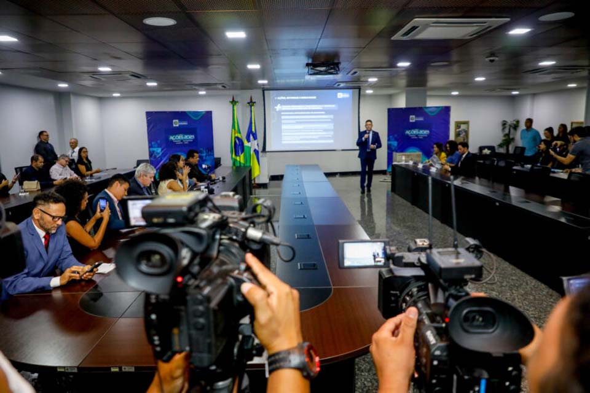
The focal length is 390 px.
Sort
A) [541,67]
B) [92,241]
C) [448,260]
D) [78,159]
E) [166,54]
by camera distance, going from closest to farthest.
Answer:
[448,260] < [92,241] < [166,54] < [541,67] < [78,159]

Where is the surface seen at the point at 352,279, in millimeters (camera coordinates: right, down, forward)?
(338, 487, 2314)

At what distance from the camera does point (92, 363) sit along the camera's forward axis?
1.48m

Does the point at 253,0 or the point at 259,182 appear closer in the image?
the point at 253,0

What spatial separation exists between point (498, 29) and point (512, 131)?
1145 centimetres

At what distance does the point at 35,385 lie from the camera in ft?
7.51

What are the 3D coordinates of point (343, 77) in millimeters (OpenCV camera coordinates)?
(1000, -2435, 8047)

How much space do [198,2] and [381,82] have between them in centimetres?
678

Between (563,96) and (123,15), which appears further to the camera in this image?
(563,96)

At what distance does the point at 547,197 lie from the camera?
4750mm

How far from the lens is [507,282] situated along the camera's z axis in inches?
153

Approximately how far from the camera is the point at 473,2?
3244 millimetres

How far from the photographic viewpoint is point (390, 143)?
34.5 ft

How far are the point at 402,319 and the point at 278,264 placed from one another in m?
1.83

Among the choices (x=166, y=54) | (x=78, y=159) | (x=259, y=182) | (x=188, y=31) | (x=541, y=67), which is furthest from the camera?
(x=259, y=182)

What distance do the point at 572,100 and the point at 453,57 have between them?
866cm

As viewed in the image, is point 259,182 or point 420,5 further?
point 259,182

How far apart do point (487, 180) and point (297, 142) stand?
17.0 ft

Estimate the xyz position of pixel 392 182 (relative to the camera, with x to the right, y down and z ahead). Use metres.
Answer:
(2.25, -0.33, 9.08)

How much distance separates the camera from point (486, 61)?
6.30 metres

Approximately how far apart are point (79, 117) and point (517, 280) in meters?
11.2

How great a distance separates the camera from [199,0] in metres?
3.06

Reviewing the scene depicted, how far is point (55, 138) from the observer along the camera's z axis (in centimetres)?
1037
